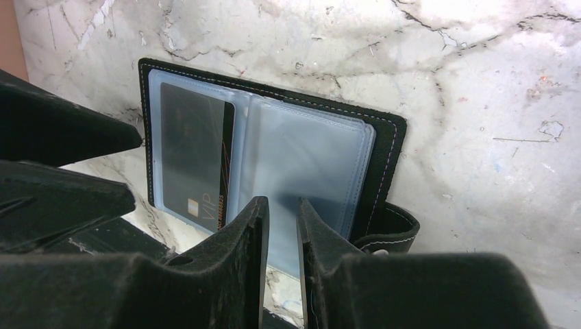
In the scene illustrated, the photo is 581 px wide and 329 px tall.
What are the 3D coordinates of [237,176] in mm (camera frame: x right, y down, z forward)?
(-30, 6, 166)

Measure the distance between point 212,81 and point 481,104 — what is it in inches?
5.01

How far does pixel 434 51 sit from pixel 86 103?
0.24 meters

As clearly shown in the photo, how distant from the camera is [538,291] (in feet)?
0.41

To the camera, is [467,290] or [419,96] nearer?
[467,290]

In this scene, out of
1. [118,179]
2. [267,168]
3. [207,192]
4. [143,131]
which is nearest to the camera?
[267,168]

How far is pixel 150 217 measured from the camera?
232mm

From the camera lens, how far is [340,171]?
0.453ft

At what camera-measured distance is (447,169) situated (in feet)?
0.41

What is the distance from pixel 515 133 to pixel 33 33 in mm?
318

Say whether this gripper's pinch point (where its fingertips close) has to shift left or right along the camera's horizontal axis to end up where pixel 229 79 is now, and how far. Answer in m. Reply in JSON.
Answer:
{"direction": "left", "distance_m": 0.028}

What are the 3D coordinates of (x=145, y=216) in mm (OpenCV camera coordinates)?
(-116, 40, 234)

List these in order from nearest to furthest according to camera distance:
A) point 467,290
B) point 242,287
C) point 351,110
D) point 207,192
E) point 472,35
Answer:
point 467,290 < point 242,287 < point 472,35 < point 351,110 < point 207,192

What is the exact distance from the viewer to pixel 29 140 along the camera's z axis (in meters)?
0.15

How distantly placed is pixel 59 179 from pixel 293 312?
15.1 cm

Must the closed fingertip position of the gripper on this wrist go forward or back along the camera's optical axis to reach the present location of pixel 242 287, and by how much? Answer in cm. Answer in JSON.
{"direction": "back", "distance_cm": 7.1}

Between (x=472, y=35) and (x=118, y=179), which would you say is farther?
(x=118, y=179)

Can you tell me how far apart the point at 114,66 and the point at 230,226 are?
162 mm

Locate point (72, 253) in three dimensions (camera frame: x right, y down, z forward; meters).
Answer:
(-0.226, 0.089, 0.302)

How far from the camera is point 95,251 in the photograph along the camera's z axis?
28.7cm

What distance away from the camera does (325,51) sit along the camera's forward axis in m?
0.13

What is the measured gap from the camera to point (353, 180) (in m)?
0.14

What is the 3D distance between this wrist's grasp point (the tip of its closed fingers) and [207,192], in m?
0.06

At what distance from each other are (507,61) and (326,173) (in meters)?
0.08

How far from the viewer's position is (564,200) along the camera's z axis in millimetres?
111

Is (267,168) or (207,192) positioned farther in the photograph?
(207,192)

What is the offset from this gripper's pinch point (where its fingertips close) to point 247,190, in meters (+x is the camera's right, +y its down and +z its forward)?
(-0.020, -0.005, 0.017)
